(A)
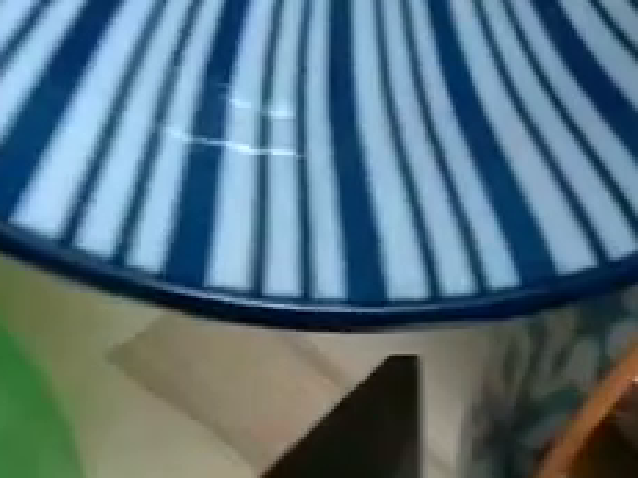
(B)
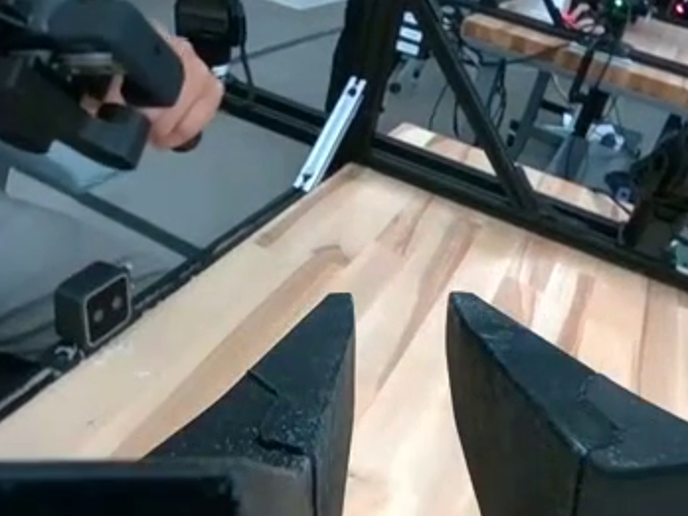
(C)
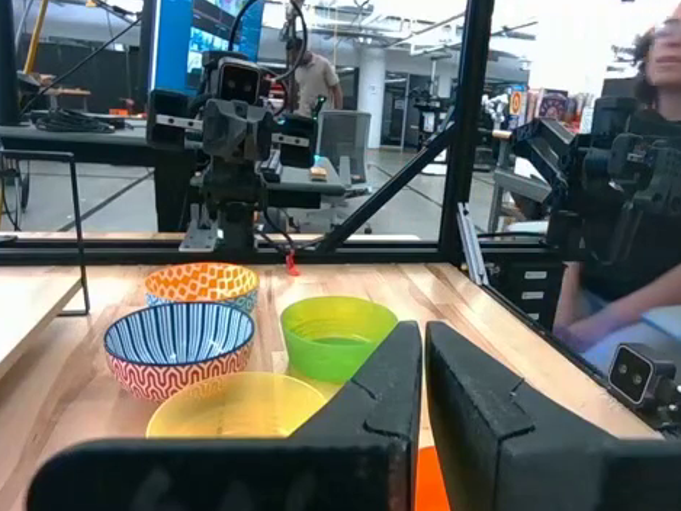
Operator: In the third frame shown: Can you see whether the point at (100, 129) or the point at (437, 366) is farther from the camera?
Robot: point at (100, 129)
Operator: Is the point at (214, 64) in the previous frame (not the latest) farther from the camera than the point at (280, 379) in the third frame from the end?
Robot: yes
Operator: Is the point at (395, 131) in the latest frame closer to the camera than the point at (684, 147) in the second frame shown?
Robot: no
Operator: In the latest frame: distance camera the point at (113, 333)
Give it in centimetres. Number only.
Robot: 40.0
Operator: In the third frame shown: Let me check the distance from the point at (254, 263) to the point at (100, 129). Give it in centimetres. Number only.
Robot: 62.4
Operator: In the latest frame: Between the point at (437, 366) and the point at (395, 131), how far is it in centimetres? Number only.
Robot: 472.3
